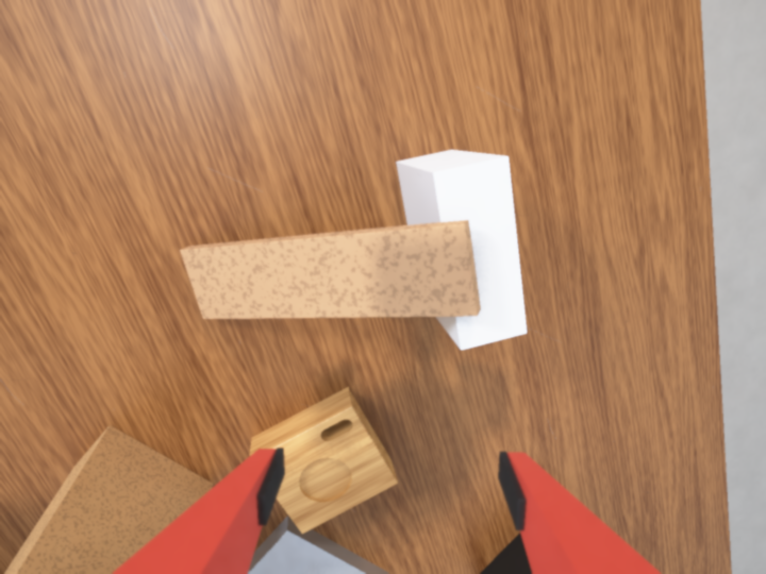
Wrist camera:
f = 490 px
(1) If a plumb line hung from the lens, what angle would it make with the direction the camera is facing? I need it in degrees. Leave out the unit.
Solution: 20
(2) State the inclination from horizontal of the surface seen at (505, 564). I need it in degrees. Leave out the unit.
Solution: 90
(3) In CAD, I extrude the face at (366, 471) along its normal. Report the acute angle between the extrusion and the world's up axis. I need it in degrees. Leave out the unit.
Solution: 0
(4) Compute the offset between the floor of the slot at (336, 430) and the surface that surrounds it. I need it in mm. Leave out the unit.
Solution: 13
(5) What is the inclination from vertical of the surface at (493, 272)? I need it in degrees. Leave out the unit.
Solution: 90
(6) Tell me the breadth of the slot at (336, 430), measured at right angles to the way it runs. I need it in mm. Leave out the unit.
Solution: 11
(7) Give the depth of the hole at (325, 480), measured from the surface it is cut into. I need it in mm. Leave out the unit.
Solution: 4
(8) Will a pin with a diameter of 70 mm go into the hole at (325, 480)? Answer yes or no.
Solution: No.
